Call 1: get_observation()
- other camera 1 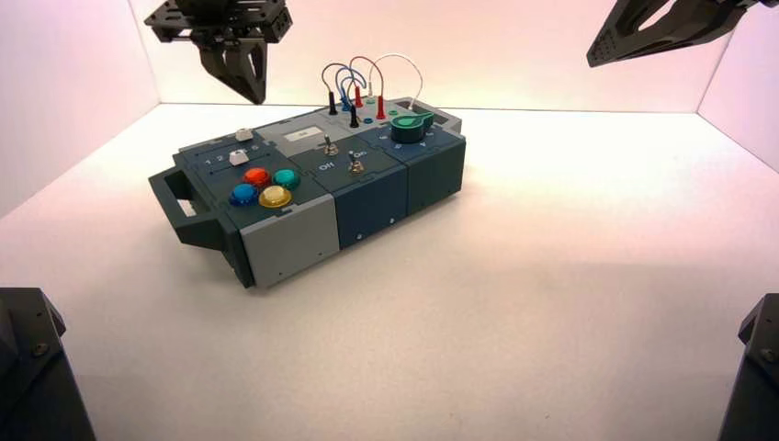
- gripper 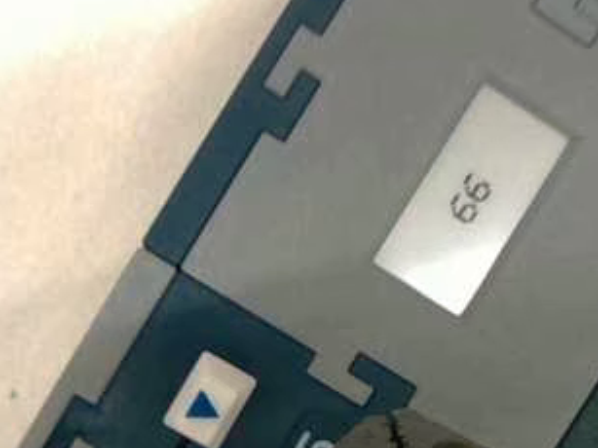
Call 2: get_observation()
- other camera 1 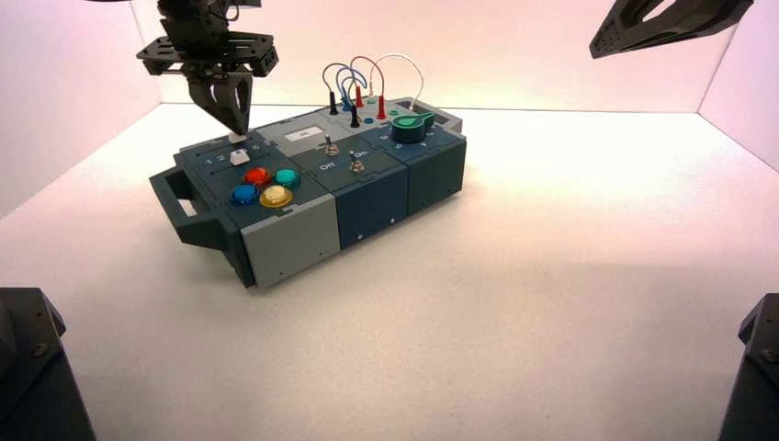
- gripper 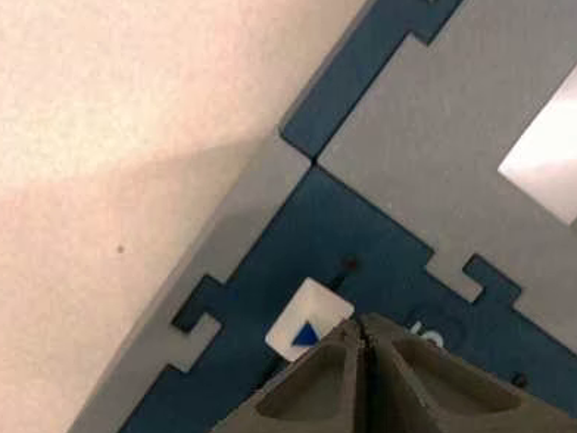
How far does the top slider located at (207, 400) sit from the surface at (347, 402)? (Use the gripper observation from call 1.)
0.035 m.

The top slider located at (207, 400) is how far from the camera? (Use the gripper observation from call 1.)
0.181 m.

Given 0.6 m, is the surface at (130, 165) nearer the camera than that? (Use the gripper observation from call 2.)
Yes.

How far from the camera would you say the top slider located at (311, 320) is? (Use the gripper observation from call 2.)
0.152 m.

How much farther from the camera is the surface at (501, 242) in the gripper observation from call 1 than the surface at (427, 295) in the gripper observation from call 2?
0.040 m.

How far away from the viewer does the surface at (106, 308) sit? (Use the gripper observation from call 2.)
0.250 m.

